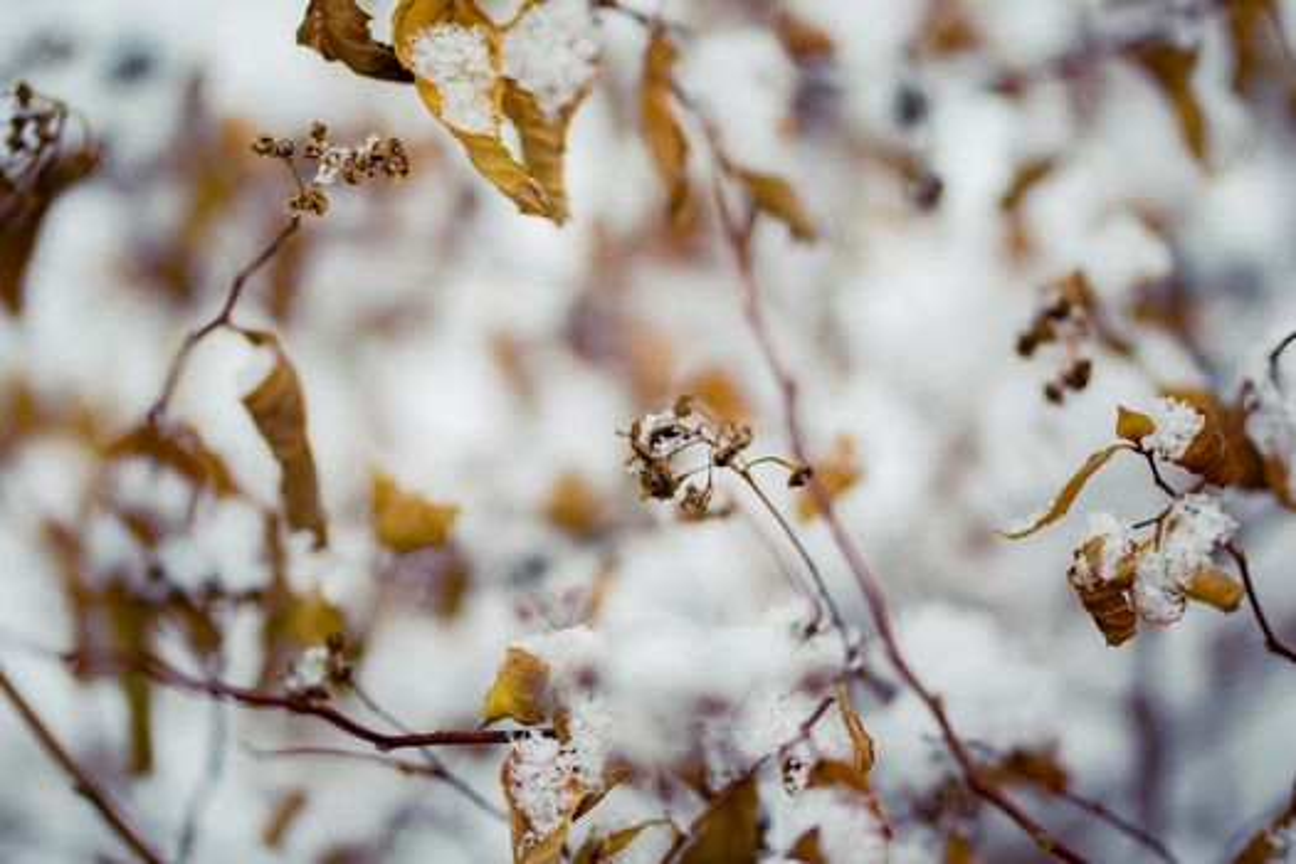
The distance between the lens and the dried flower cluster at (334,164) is 226 mm.
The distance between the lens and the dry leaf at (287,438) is 262 mm.
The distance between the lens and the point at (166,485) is 326 mm.
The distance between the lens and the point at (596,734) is 238 mm.
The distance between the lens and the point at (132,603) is 330 mm.
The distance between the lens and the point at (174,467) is 319 mm.
